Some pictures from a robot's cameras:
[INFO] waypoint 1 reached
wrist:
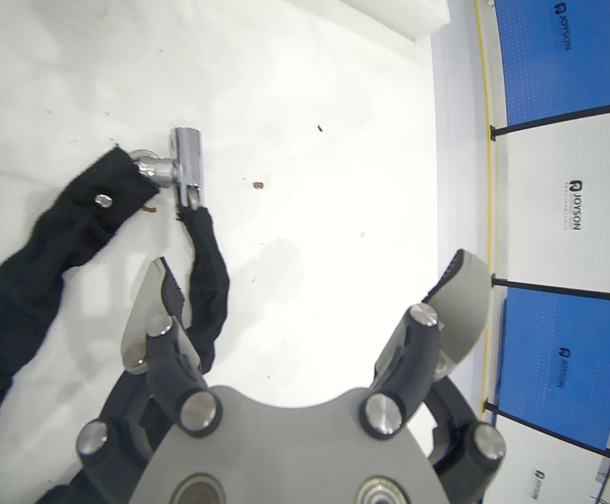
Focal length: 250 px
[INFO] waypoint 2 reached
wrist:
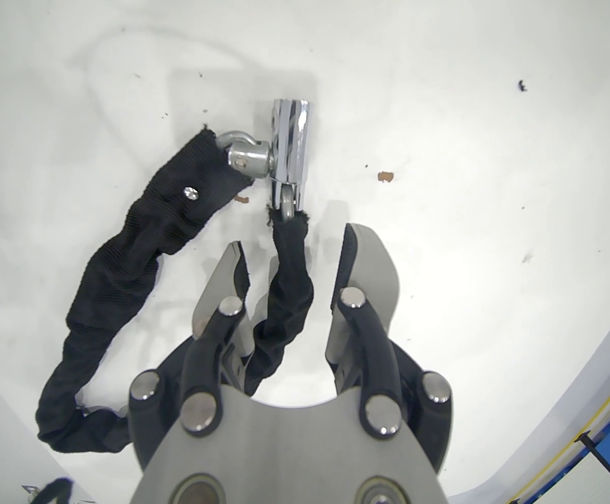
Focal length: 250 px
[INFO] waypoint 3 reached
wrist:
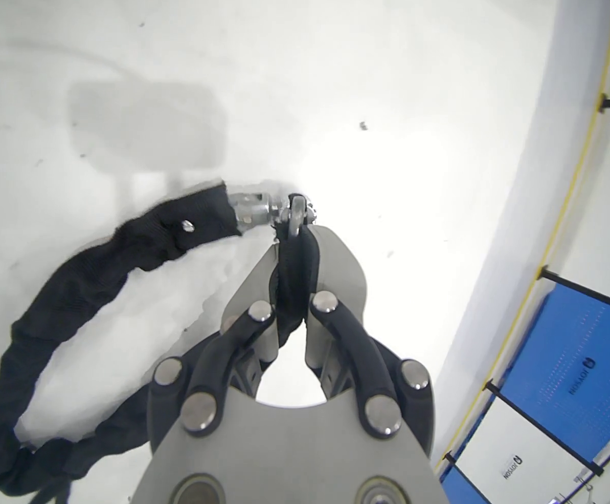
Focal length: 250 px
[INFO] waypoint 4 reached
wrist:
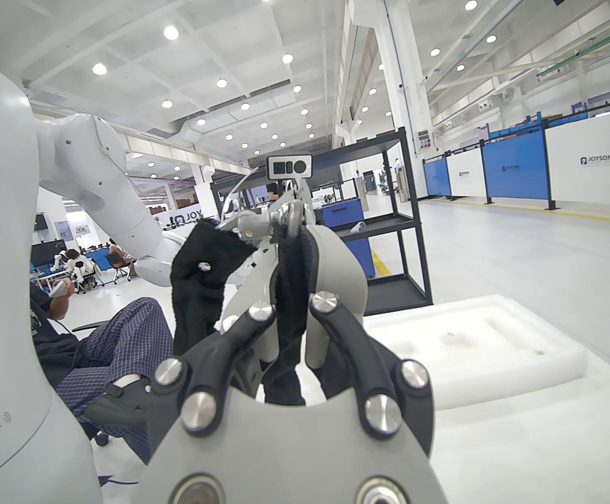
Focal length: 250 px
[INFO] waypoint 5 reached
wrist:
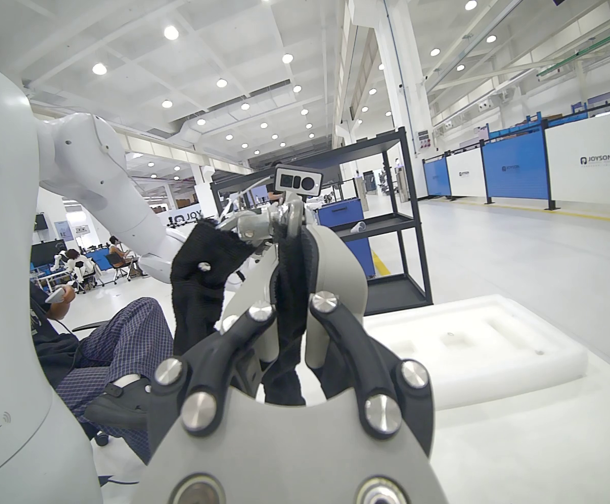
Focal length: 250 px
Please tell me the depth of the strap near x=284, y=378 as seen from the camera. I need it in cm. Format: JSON {"value_cm": 13.6}
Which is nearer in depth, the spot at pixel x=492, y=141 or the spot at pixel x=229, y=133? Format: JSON {"value": "spot at pixel x=492, y=141"}
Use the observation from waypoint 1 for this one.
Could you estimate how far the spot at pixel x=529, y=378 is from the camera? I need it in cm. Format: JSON {"value_cm": 229.6}
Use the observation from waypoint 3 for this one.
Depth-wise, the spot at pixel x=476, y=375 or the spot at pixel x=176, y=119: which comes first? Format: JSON {"value": "spot at pixel x=176, y=119"}
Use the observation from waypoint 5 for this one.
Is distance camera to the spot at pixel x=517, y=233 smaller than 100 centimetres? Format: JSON {"value": false}
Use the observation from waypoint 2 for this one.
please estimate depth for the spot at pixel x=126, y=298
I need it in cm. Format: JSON {"value_cm": 13.3}
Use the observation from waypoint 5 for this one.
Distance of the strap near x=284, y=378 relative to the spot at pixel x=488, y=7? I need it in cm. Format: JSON {"value_cm": 616.1}
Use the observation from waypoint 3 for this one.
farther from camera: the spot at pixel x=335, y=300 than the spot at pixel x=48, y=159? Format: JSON {"value": false}
